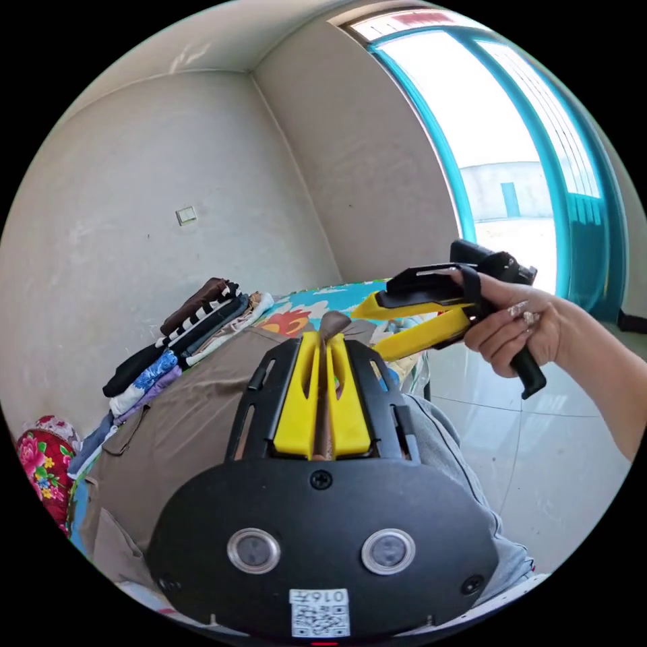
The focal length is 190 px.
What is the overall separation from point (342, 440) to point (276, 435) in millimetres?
24

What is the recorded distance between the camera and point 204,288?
3.483 ft

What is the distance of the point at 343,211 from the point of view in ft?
5.788

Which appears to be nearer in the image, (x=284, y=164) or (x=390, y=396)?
(x=390, y=396)

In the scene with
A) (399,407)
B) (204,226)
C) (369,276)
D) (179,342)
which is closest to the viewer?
(399,407)

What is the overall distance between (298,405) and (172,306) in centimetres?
144.8

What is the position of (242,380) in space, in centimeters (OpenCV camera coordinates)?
(-18.4, 11.0, 38.3)

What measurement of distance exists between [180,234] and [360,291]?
1.381 metres

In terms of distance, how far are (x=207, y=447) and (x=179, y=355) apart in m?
0.767

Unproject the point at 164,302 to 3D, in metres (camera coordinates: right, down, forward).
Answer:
(-1.113, -0.191, 1.006)

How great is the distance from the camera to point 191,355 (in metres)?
0.819

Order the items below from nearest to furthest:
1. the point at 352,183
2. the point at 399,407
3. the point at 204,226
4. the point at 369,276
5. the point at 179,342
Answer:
the point at 399,407 < the point at 179,342 < the point at 204,226 < the point at 352,183 < the point at 369,276

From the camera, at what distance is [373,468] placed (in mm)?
47

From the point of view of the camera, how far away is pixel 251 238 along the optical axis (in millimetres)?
1459

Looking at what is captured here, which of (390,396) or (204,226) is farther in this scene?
(204,226)

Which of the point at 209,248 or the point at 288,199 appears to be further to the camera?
the point at 288,199

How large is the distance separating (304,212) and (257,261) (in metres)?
0.862

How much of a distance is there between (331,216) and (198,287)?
60.60 inches

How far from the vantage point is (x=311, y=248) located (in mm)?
1939

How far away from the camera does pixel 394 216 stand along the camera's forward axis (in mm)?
1485

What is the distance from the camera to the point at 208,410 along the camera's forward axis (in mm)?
337

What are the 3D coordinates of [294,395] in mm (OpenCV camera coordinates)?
(-14, 28, 78)

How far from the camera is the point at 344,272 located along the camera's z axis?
2183 mm
